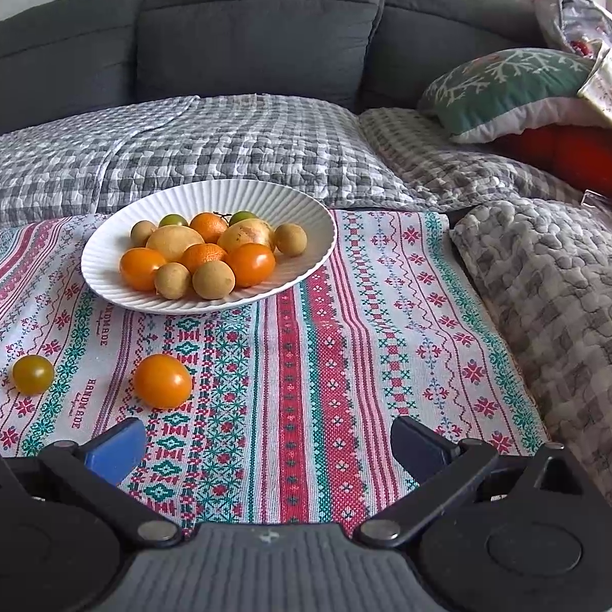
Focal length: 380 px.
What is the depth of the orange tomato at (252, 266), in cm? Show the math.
True size ≈ 2.9 cm
Edges: (243, 245), (260, 282)
Apparent size = √((260 - 243)² + (282 - 245)²) = 41 px
Depth = focal length · true size / apparent size = 380 · 2.9 / 41 = 26.9 cm
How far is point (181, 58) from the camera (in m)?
0.705
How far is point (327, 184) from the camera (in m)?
0.381
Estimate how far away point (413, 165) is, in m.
0.447
